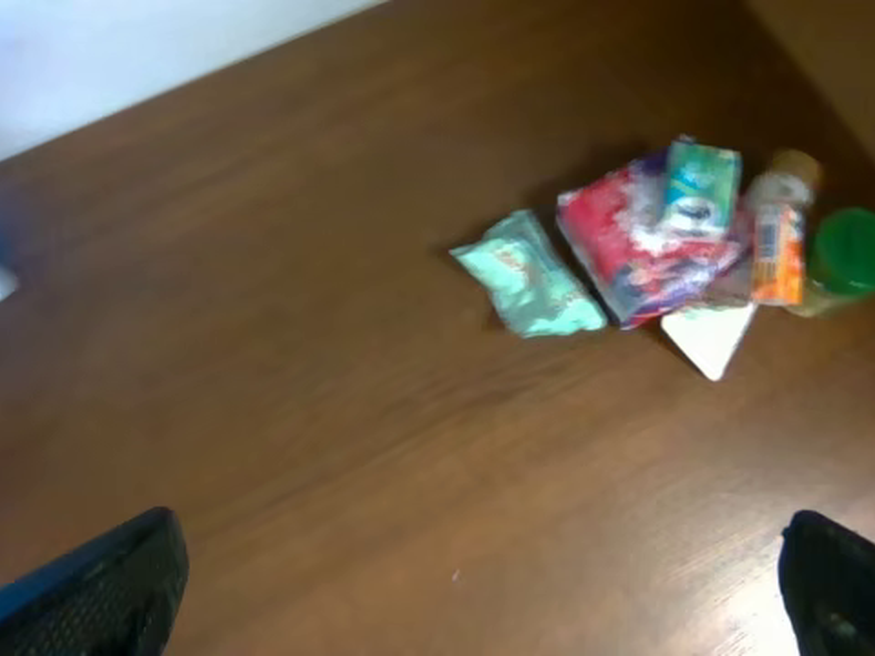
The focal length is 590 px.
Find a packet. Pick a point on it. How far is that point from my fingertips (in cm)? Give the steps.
Where the fingertips would meet: pixel (474, 543), depth ≈ 9.5 cm
Packet: pixel (544, 303), depth ≈ 48.9 cm
Ahead = object depth - fingertip depth = 48.9 - 9.5 = 39.4 cm
Right of the fingertips ≈ 5.6 cm
Down from the fingertips ≈ -5.3 cm
Distance = sqrt(ahead^2 + right^2 + down^2) = sqrt(39.4^2 + 5.6^2 + (-5.3)^2) = 40.1 cm
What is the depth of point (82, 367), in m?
0.507
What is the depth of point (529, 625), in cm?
45.5
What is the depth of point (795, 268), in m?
0.447
